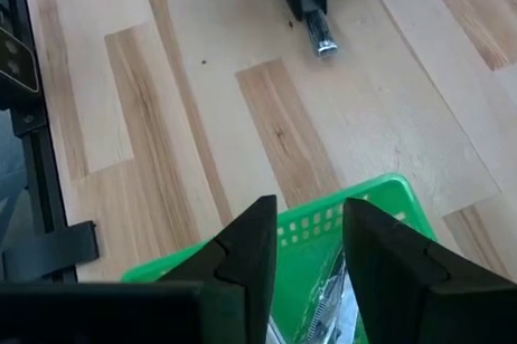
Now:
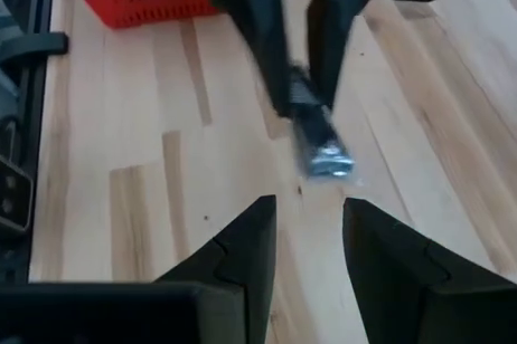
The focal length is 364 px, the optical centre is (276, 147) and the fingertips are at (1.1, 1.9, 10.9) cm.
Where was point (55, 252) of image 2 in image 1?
[69, 112]
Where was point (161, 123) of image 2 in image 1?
out of view
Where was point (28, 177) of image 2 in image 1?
[27, 47]
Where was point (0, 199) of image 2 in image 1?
[5, 60]
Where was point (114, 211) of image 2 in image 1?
[116, 70]
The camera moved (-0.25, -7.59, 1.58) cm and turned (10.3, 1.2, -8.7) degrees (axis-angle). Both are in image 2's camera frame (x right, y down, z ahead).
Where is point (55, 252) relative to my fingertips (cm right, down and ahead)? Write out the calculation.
Same point in image 1: (69, 112)
Lens distortion: small
Without the rotation = (69, 112) rotated by (-10.3, -1.2, 8.7) degrees = (63, 146)
Parallax in y = 146 − 252 = -106 px
Pixels from centre = 146 − 147 = -1 px
Depth = (focal length × move down − pixels from centre × move ahead) ÷ parallax = (364 × (-7.59) − (-1) × 1.58) ÷ (-106) = (-2762.76 − (-1.58)) ÷ (-106) = -2761.18 ÷ (-106) = 26.0 cm
Right of the camera ≈ -16.0 cm
Down from the camera ≈ 7.6 cm
Offset = (right, down, depth) − fingertips = (-16.0, 7.6, 26.0) − (1.1, 1.9, 10.9) = (-17.1, 5.7, 15.1) cm
Between the fingers? no
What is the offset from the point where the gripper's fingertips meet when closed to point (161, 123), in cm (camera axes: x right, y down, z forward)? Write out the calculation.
Same point in image 1: out of view, so can't triangulate
Depth ≈ 31.2 cm
Right of the camera = (x − centre x) × depth ÷ focal length = (161 − 276) × 31.2 ÷ 364 = -9.9 cm
Down from the camera = (y − centre y) × depth ÷ focal length = (123 − 147) × 31.2 ÷ 364 = -2.1 cm
Offset = (right, down, depth) − fingertips = (-9.9, -2.1, 31.2) − (1.1, 1.9, 10.9) = (-11.0, -4.0, 20.3) cm
Between the fingers? no
